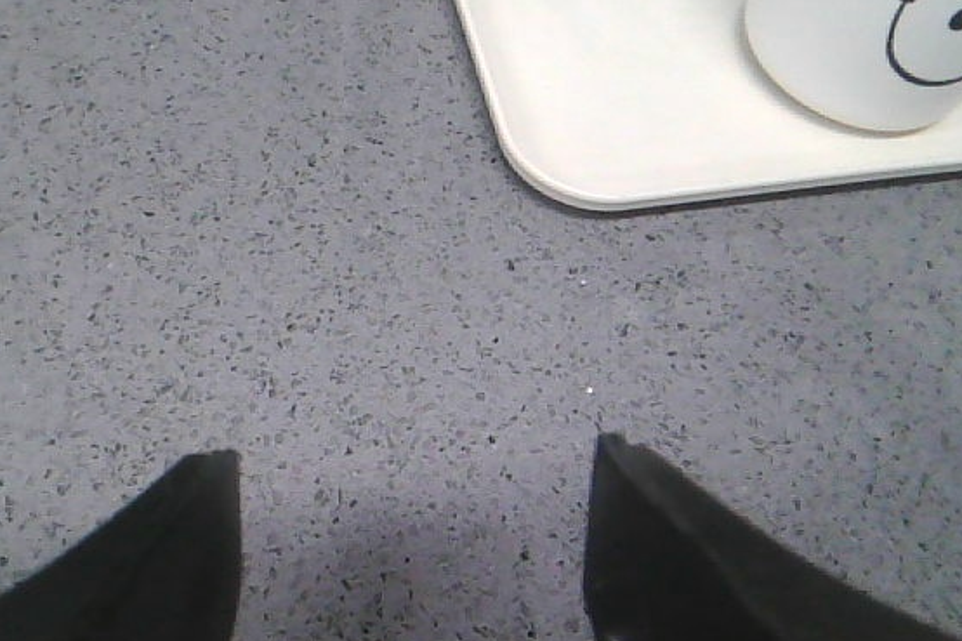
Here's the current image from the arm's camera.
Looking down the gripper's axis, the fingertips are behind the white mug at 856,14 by 20 centimetres.
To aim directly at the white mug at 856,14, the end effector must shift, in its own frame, up.
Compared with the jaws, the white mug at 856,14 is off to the right.
